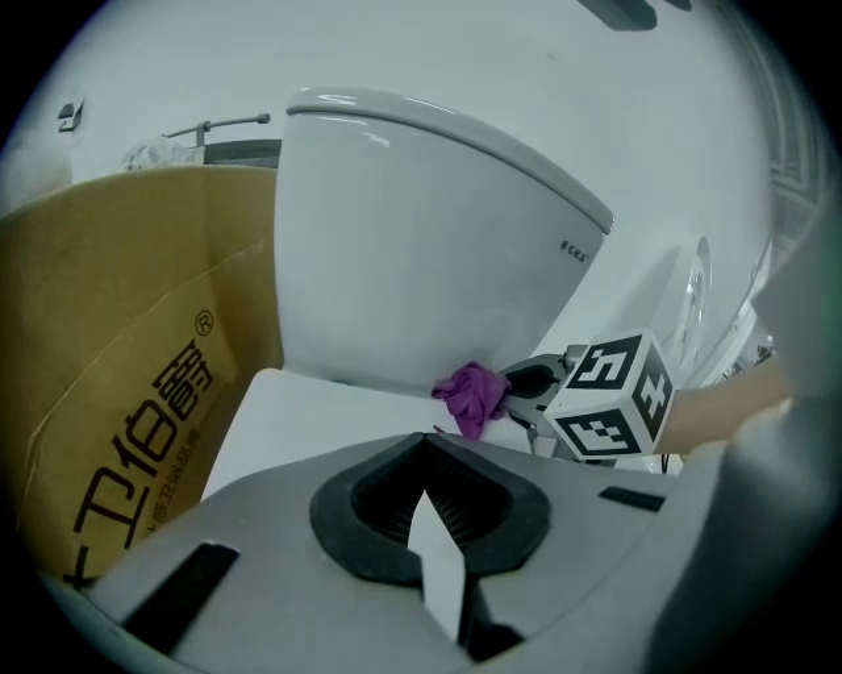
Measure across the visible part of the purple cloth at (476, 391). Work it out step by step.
Actual size ≈ 7.1 cm
Opposite edges: (453, 415), (495, 373)
Size in pixels = √((495 − 453)² + (415 − 373)²) = 59 px
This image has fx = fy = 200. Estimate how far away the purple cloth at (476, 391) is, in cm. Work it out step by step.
Distance = focal length × actual size / size in pixels = 200 × 7.1 / 59 = 24.1 cm
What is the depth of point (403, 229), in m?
0.17
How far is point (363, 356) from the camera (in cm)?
25.0
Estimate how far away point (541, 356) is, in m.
0.23
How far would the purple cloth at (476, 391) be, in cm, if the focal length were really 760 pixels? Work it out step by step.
Distance = focal length × actual size / size in pixels = 760 × 7.1 / 59 = 91.5 cm
